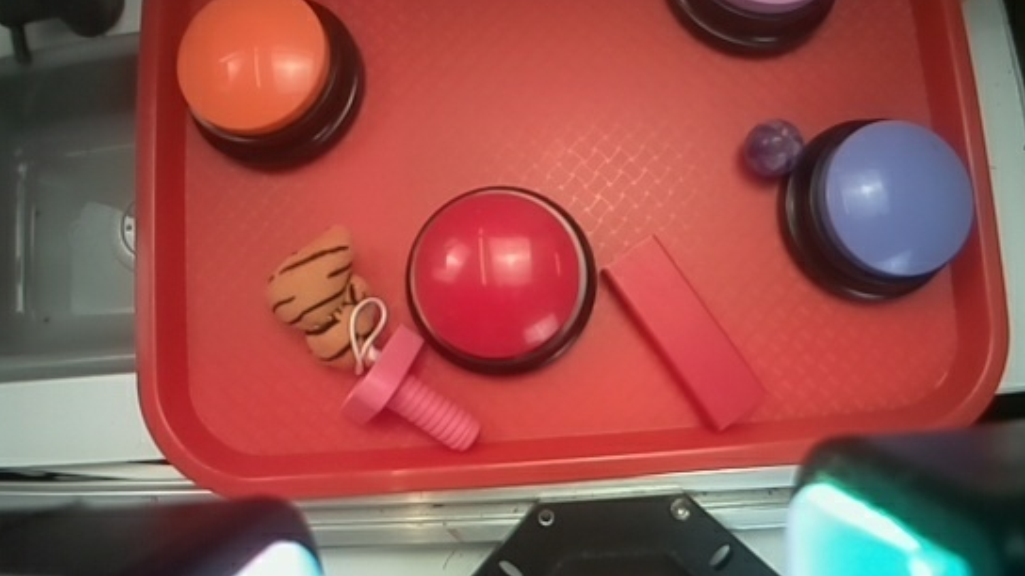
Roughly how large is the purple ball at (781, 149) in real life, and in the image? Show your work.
Actual size ≈ 2.5 cm
Edge pixels: (745, 149), (803, 149)
Size in pixels = 803 − 745 = 58 px
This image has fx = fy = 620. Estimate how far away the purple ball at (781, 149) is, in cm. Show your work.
Distance = focal length × actual size / size in pixels = 620 × 2.5 / 58 = 26.7 cm
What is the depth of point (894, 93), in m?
0.30
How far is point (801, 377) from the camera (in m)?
0.29
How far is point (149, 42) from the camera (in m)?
0.29
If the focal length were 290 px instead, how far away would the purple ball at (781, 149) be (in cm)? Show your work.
Distance = focal length × actual size / size in pixels = 290 × 2.5 / 58 = 12.5 cm
